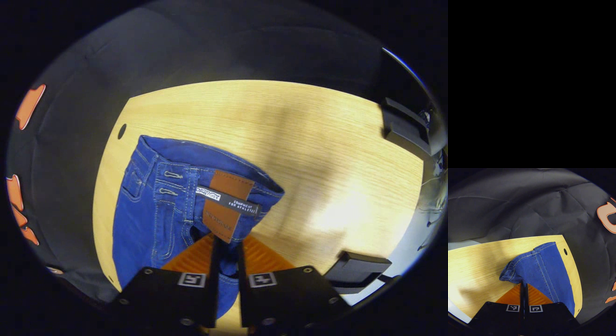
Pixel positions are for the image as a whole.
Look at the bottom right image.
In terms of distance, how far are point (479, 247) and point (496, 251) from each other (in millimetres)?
52

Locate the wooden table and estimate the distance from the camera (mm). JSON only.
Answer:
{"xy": [468, 266], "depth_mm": 123}

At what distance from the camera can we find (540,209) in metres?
0.618

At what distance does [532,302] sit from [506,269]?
0.133 metres

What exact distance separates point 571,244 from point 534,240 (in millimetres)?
485

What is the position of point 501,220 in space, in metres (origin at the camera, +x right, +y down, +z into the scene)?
(-0.335, -0.399, 0.714)

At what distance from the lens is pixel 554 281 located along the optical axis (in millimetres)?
321

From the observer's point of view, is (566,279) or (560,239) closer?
(566,279)

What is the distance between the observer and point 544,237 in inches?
16.47

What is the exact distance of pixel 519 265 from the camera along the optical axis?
22.1cm

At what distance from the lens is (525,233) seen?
81.1cm

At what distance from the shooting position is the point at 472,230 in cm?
60.3

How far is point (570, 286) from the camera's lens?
413mm

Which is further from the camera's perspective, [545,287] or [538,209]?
[538,209]

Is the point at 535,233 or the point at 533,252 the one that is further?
the point at 535,233

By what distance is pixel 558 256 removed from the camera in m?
0.428

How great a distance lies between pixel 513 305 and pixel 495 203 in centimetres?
67.5

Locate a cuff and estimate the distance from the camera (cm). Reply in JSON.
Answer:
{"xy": [510, 273], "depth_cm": 18.4}

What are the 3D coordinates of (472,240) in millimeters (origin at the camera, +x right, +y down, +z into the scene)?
(-847, -192, 804)

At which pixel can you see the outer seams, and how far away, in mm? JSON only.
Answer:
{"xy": [544, 273], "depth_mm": 292}
